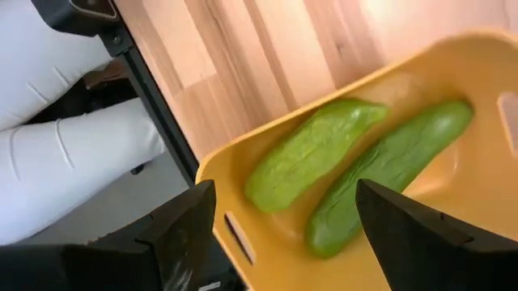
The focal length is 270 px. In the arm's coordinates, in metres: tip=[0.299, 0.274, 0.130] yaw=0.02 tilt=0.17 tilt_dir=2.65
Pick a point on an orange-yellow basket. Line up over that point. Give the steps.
Orange-yellow basket: at (235, 165)
Where the gripper would land: (295, 137)
Offset right in the image ≈ -0.050 m
Offset up in the image ≈ -0.028 m
Image right, in the arm's axes = (cos(yaw), sin(yaw)) = (cos(0.02), sin(0.02)) = (1.000, 0.020)
Image up, in the arm's axes = (-sin(yaw), cos(yaw)) = (-0.020, 1.000)
Move = offset right × image right + offset up × image up = -0.050 × (1.000, 0.020) + (-0.028) × (-0.020, 1.000) = (-0.049, -0.029) m
Target = tip + move = (0.299, 0.274) + (-0.049, -0.029) = (0.250, 0.245) m
Length of the move = √((-0.049)² + (-0.029)²) = 0.057 m
Lined up before moving (within 0.02 m)? 0.057 ≥ 0.02, so no
